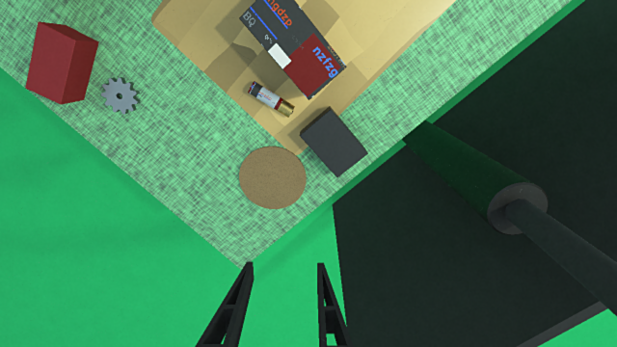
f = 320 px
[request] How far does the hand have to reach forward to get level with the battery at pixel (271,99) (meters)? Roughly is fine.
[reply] 0.31 m
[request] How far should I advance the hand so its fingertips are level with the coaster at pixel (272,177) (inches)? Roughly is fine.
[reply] 13 in
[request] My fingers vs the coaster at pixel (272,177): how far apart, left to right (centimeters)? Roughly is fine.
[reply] 4 cm left
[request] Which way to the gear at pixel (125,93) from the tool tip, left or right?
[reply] Left
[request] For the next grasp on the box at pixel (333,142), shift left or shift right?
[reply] Right
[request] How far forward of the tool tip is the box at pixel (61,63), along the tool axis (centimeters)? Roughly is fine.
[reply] 29 cm
